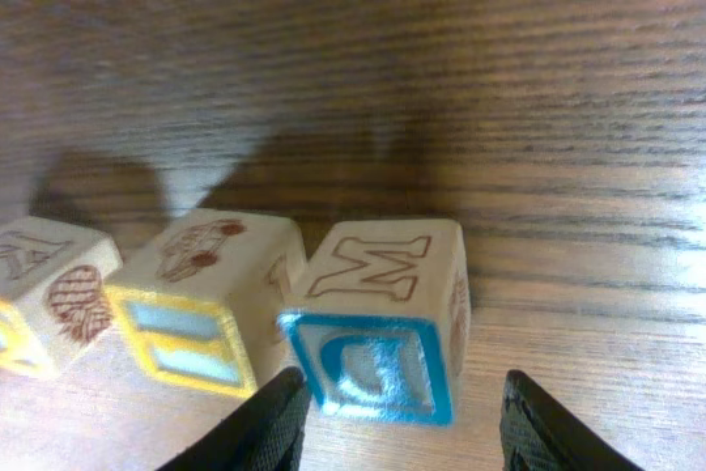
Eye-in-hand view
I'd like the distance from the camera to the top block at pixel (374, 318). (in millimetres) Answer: The picture puts the top block at pixel (374, 318) at a depth of 73mm.
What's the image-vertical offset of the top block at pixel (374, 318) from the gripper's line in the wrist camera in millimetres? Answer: The TCP, moving up or down in the tool frame to center on the top block at pixel (374, 318), needs to go 28mm up.
